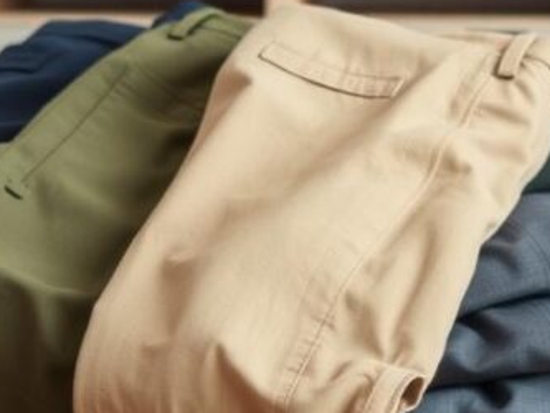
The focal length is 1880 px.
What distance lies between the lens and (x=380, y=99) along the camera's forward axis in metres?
1.06

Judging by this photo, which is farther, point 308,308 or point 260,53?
point 260,53

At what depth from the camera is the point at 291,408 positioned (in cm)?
88

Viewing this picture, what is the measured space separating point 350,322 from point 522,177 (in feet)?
0.52

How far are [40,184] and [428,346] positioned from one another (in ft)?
0.86

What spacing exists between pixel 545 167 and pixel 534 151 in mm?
92

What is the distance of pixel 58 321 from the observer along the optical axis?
38.2 inches

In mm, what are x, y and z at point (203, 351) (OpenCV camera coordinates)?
(-34, 69, 907)

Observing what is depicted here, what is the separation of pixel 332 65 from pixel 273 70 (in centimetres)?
4

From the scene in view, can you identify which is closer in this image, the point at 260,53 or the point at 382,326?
the point at 382,326

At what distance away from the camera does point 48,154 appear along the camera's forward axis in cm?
106

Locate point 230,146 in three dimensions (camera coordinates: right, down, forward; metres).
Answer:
(-0.02, -0.03, 1.02)

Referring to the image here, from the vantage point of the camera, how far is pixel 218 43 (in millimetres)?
1184

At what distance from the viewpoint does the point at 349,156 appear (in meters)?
0.99

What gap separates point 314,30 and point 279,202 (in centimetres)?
17

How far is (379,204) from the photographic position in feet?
3.15

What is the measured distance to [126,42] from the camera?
1293mm

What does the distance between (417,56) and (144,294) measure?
23 cm

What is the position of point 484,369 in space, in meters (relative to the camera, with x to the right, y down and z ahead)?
(0.11, 0.08, 0.97)

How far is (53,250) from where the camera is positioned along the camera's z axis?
1.02m
